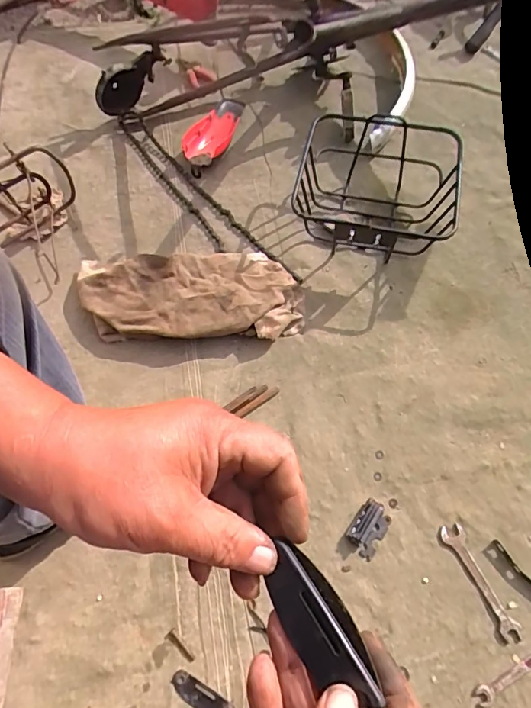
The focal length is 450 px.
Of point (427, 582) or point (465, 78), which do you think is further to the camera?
point (465, 78)

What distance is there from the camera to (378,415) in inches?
27.02

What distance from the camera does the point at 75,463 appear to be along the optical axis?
19.8cm

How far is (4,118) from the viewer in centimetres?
97.5

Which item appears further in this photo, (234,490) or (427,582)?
(427,582)

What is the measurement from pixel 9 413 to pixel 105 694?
54.1cm

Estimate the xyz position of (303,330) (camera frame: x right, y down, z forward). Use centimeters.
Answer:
(6.2, -3.9, 75.0)

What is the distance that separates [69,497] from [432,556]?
568mm

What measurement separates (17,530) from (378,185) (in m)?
0.788

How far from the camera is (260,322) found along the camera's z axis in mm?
718

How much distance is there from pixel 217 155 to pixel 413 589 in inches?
31.19

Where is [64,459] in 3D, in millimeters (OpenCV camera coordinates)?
(-88, 46, 199)

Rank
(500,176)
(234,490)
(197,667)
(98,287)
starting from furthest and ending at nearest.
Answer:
(500,176) → (98,287) → (197,667) → (234,490)

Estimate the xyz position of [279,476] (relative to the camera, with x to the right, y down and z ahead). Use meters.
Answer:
(0.007, 0.061, 0.226)

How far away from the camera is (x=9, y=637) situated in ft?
1.900

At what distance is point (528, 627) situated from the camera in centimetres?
57.9

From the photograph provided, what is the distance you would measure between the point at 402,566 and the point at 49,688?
1.568ft

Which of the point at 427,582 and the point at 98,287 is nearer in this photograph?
the point at 427,582

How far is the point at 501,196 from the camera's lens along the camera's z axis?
83.2 cm

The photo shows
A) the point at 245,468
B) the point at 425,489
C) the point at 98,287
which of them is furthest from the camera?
the point at 98,287

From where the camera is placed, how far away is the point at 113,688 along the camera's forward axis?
56.7 cm

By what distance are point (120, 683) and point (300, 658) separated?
491mm

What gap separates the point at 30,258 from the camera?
0.821 m
